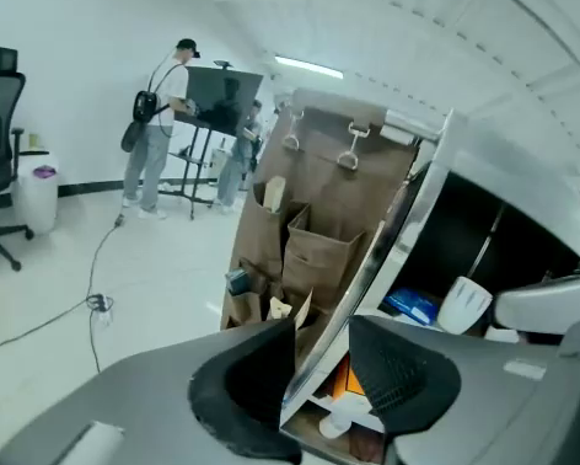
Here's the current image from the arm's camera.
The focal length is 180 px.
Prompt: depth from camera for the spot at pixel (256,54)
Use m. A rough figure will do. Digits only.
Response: 2.55

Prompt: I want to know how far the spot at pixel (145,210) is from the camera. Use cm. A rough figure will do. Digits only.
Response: 162

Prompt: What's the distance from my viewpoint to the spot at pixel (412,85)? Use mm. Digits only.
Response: 1903

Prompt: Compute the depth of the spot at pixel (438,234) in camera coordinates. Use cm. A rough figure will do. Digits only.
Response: 51

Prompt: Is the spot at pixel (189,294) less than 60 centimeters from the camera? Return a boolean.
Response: false

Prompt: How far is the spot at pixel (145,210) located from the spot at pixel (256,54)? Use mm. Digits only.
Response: 3222

